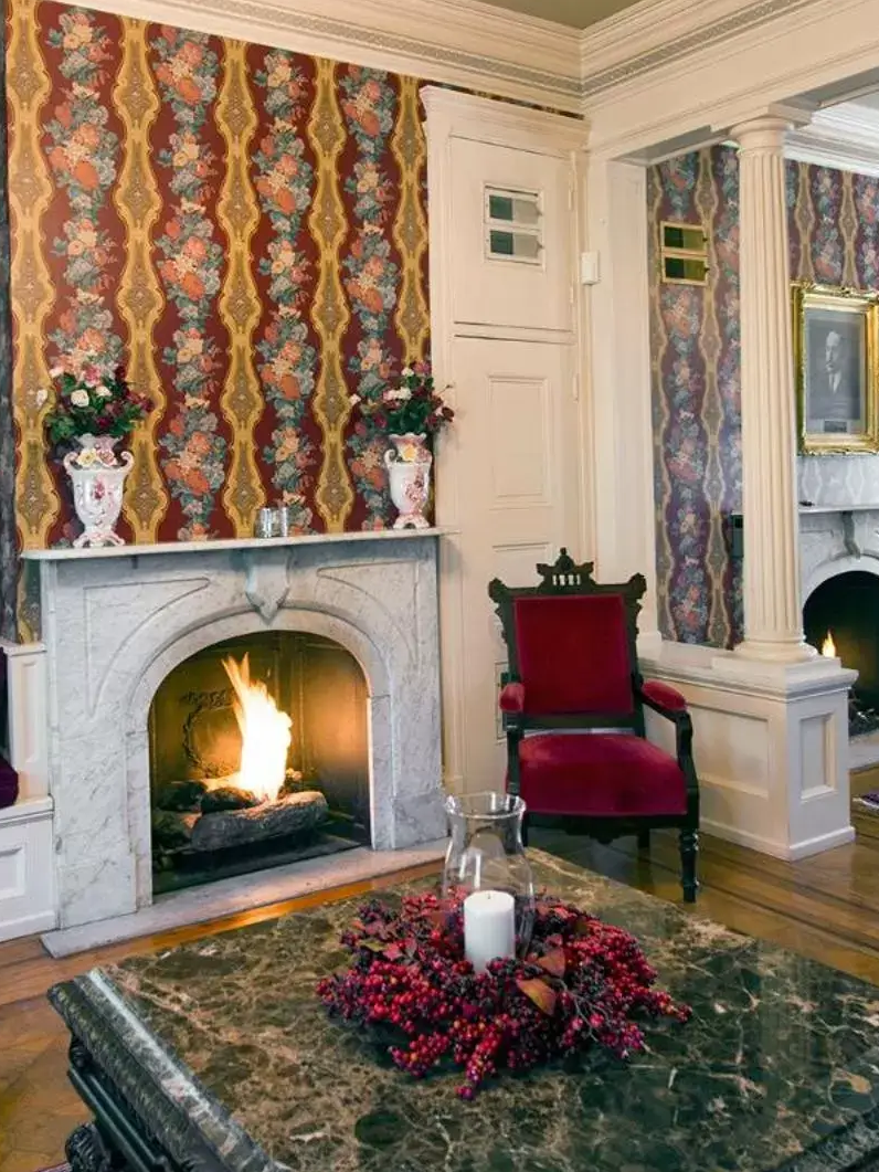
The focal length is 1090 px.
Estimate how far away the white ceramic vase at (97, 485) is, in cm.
366.8
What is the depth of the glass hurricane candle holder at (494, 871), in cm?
189.7
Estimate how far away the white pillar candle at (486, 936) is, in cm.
185.4
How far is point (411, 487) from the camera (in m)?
4.352
